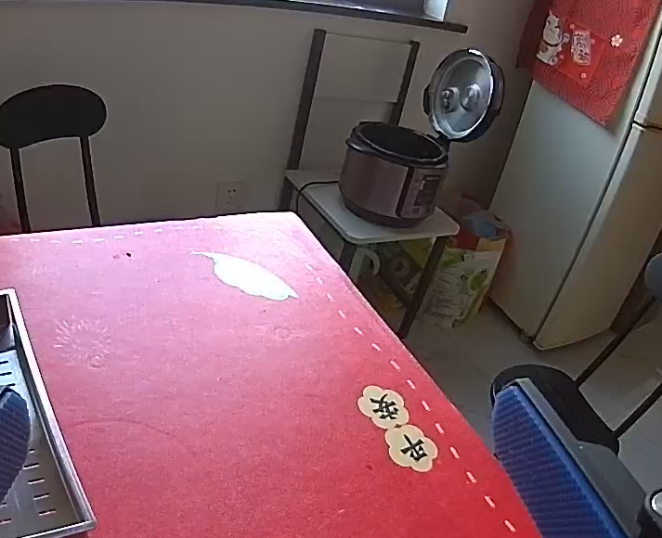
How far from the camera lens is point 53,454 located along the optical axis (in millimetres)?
430

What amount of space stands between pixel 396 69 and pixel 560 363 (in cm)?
116.8

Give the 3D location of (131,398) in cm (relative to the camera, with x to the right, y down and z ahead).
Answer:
(-18.6, 12.5, 50.9)

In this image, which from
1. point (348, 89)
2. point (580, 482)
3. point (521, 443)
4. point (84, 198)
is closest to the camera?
point (580, 482)

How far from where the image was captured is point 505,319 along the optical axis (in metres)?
2.085

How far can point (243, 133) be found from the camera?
1.565 metres

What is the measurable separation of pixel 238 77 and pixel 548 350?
142.3cm

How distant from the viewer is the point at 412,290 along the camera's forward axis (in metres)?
1.875

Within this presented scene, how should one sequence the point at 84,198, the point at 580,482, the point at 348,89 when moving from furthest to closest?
the point at 348,89 → the point at 84,198 → the point at 580,482

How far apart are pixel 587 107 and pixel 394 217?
2.421 ft

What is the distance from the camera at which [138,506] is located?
41.9 centimetres

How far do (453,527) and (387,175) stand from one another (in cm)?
107.0

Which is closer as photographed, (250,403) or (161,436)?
(161,436)

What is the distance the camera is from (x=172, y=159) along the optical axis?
1499mm

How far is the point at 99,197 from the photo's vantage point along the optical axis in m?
1.447

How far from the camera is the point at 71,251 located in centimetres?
66.0

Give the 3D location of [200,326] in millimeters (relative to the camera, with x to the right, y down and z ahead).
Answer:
(-143, 64, 616)

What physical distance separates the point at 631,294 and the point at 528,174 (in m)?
0.684

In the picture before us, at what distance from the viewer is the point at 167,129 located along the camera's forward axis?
4.716 feet

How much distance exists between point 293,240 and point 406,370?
0.865 feet

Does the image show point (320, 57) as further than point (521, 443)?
Yes

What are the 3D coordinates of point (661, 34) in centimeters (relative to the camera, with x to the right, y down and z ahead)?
(96.7, -63.1, 133.4)
